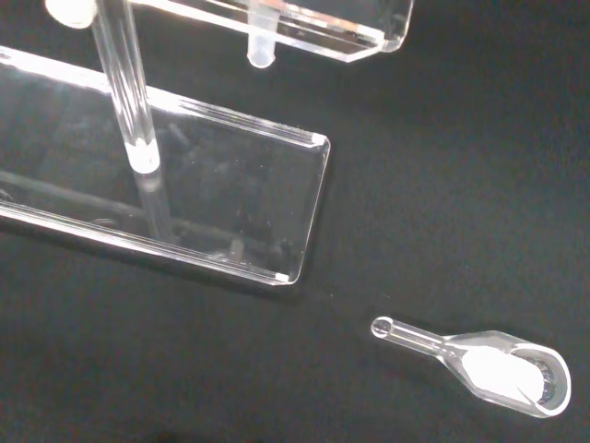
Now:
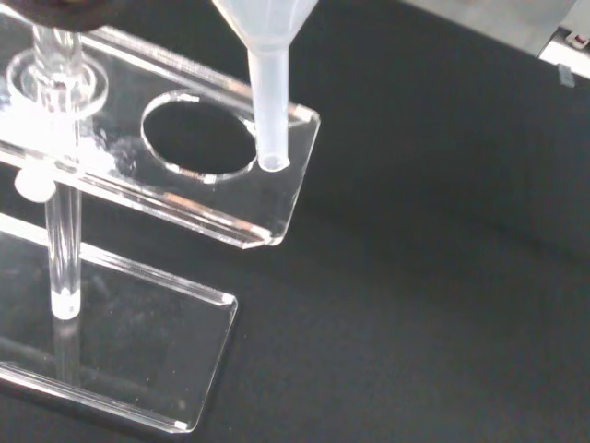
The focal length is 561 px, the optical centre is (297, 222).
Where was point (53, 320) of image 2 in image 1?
[133, 174]
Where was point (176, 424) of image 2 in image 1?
[277, 276]
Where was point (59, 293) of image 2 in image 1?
[133, 144]
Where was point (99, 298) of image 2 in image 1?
[178, 148]
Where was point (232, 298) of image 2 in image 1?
[324, 138]
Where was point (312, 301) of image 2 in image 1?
[416, 134]
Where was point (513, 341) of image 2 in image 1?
out of view
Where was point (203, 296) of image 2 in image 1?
[290, 139]
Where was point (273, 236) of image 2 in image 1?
[389, 38]
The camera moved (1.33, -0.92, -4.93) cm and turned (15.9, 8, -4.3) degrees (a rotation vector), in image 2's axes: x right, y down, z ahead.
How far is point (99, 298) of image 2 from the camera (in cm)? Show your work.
Match in image 1: (178, 148)
Lens distortion: small
Corrected for the turn = (178, 148) rotated by (-15.9, -8, 4.3) degrees = (93, 293)
Parallax in x = 93 − 99 = -6 px, too small to triangulate
Estimated depth ≈ 36.7 cm
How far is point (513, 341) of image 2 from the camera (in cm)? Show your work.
Match in image 1: out of view, so can't triangulate
Estimated depth ≈ 45.1 cm
